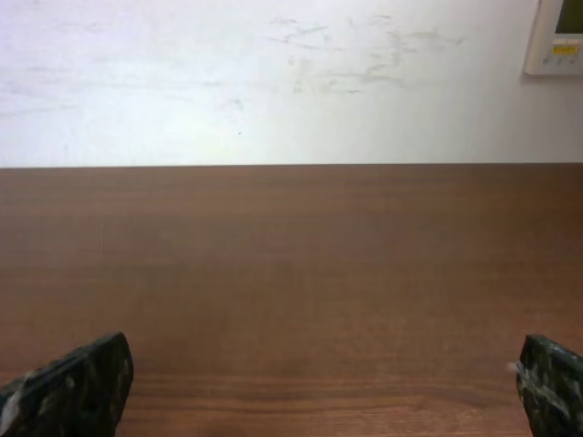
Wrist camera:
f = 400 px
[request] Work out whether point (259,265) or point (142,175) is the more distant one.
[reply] point (142,175)
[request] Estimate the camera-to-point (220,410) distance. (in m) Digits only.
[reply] 0.270
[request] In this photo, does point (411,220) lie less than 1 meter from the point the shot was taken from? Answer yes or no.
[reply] Yes.
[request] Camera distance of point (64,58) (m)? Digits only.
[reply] 0.561
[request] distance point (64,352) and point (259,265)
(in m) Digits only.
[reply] 0.176
